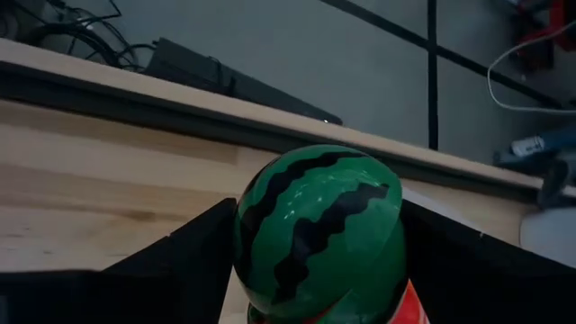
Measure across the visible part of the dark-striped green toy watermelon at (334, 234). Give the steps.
Actual span ≈ 4.8 cm
Opposite edges: (234, 234), (403, 234)
Span in pixels = 403 - 234 = 169 px
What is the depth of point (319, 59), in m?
1.376
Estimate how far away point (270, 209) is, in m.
0.077
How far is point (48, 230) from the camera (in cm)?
18.8
